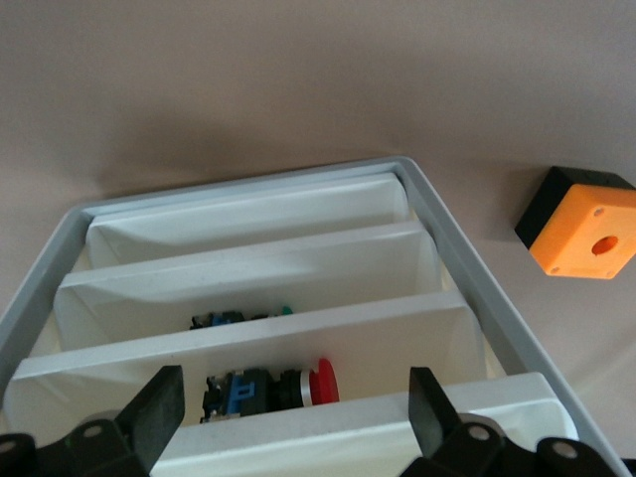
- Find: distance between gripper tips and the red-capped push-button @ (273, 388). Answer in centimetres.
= 7.0
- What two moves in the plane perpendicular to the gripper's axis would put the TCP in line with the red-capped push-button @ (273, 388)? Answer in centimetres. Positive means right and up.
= [-1.8, -2.9]
